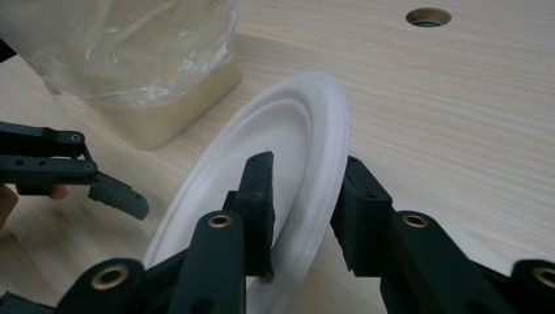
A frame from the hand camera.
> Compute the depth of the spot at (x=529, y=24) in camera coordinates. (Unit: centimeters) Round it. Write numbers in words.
thirty centimetres
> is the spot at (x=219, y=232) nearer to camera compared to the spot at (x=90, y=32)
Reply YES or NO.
YES
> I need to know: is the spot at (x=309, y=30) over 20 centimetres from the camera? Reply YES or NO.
YES
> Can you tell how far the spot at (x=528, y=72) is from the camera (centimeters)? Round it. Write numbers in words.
twenty-five centimetres
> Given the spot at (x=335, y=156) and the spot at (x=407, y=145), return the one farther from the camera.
the spot at (x=407, y=145)
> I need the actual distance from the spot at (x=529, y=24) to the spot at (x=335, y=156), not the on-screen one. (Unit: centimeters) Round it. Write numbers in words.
thirty-five centimetres
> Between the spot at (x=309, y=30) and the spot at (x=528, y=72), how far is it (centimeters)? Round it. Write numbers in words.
twenty-three centimetres
